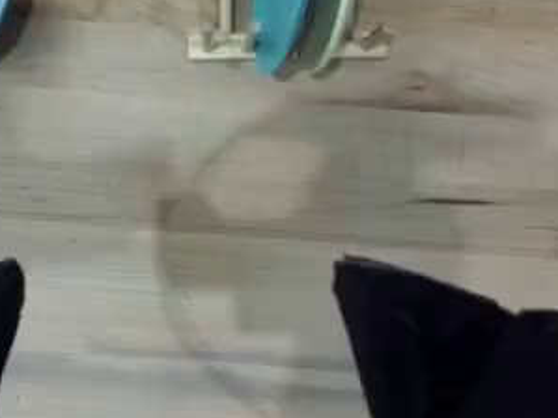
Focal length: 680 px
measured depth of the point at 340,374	477 mm.
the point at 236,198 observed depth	463 mm.
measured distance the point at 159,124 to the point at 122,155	33 mm.
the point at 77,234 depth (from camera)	454 mm.
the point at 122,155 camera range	454 mm.
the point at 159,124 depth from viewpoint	455 mm.
